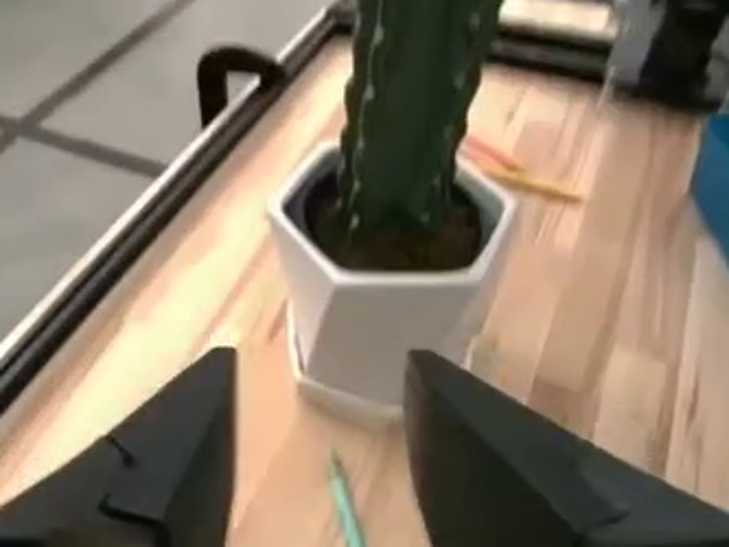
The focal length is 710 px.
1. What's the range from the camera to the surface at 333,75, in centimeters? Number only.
78.2
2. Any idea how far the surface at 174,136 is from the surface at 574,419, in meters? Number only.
1.895
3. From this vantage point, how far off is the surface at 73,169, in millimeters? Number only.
2027
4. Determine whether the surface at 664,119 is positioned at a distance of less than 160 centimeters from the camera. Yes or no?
yes
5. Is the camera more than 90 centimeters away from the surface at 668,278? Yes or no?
no
